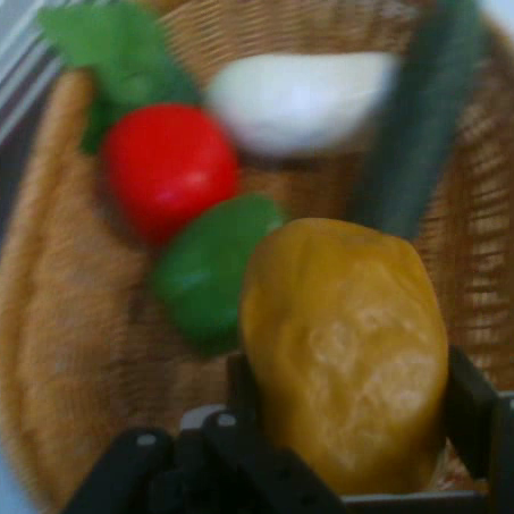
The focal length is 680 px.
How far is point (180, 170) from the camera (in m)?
0.346
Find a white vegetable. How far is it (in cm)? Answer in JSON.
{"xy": [300, 102], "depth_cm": 36.6}
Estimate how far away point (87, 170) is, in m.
0.384
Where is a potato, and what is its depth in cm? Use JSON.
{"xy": [345, 353], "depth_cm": 15.5}
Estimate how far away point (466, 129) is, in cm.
40.1
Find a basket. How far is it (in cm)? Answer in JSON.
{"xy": [73, 339], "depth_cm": 35.7}
